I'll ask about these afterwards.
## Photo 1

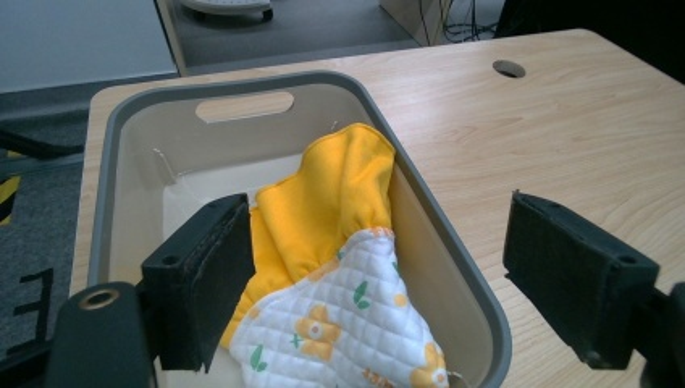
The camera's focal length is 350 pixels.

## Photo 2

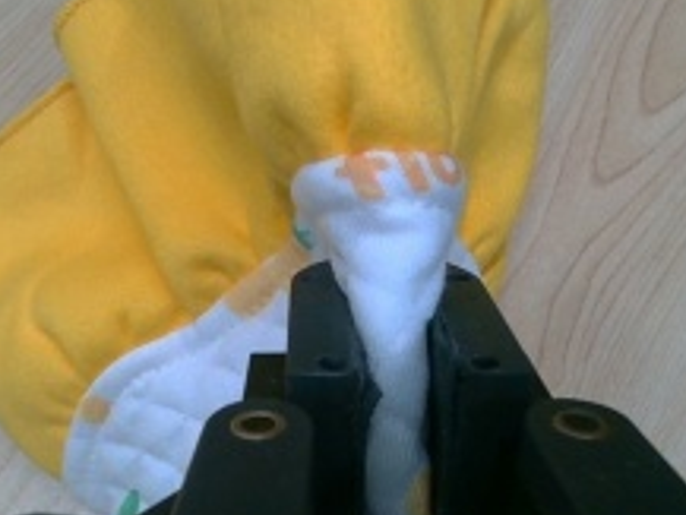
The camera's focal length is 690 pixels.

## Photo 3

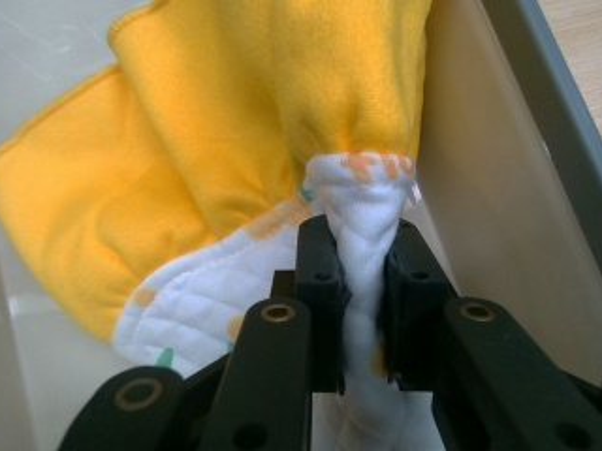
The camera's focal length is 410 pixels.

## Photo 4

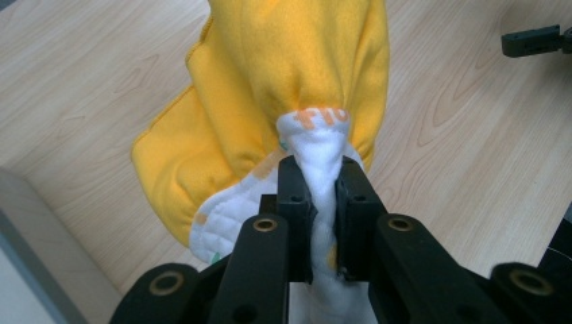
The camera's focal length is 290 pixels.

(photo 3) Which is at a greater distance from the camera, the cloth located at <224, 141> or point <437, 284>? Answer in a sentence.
Out of the cloth located at <224, 141> and point <437, 284>, the one further from the camera is the cloth located at <224, 141>.
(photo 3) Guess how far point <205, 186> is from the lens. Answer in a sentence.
The camera is separated from point <205, 186> by 112 mm.
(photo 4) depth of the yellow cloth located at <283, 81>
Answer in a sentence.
The estimated depth of the yellow cloth located at <283, 81> from the camera is 82 mm.
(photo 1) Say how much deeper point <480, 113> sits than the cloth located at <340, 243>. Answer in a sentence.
From the viewpoint, point <480, 113> is farther than the cloth located at <340, 243> by approximately 220 mm.
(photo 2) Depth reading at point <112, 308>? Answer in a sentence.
The distance from the camera to point <112, 308> is 141 mm.
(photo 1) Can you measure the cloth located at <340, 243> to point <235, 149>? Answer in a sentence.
The straight-line distance between the cloth located at <340, 243> and point <235, 149> is 166 mm.
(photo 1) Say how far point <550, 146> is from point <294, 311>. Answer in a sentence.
The vector from point <550, 146> to point <294, 311> has a length of 355 mm.
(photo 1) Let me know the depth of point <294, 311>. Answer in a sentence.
As far as I can tell, point <294, 311> is 213 mm from the camera.
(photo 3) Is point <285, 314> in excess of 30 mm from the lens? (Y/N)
Y.
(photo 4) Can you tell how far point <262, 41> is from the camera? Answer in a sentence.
Point <262, 41> is at a depth of 84 mm.
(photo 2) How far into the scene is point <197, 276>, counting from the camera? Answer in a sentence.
The camera depth at point <197, 276> is 126 mm.
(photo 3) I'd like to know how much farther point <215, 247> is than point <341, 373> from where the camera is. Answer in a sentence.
Measured from the camera, point <215, 247> sits behind point <341, 373> by 30 mm.
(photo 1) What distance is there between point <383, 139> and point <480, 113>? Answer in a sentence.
The estimated distance from point <480, 113> to point <383, 139> is 251 mm.
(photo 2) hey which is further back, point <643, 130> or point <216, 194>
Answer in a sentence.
Seen from the camera, of point <643, 130> and point <216, 194> the further one is point <643, 130>.
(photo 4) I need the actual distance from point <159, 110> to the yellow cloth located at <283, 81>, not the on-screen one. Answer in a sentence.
The distance from point <159, 110> to the yellow cloth located at <283, 81> is 247 mm.
